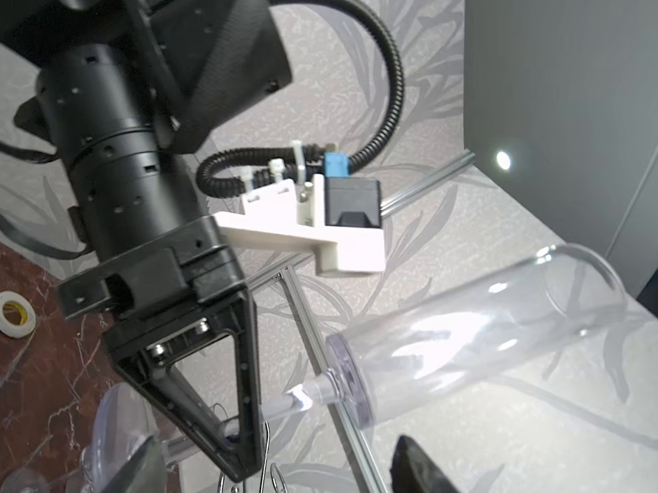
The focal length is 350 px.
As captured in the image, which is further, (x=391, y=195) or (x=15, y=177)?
(x=391, y=195)

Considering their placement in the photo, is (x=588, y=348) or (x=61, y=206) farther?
(x=588, y=348)

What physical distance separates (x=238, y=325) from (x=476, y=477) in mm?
663

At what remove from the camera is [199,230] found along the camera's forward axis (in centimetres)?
12.9

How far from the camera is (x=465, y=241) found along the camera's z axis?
884 mm

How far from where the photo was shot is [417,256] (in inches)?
35.35

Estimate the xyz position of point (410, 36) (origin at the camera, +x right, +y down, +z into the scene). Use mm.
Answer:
(147, -378, 711)

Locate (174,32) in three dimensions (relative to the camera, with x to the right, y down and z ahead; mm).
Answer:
(-71, -91, 151)

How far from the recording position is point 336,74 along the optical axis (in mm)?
693

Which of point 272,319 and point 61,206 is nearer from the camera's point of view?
point 61,206

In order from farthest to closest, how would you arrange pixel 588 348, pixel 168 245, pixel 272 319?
pixel 272 319
pixel 588 348
pixel 168 245

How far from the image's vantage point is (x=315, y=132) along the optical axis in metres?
0.759

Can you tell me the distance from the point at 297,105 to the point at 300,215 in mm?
578

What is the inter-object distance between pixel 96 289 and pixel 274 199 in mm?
90

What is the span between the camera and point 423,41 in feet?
2.404

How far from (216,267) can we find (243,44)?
96 mm

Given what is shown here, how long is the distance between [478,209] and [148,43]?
0.882 metres

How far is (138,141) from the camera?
154 millimetres

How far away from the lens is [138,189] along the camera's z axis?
14.8 cm

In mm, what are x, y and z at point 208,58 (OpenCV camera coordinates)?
(-55, -80, 153)

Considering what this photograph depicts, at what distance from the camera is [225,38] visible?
0.152 metres

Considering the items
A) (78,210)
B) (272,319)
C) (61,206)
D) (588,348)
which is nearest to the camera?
(78,210)

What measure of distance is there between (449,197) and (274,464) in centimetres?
72.4
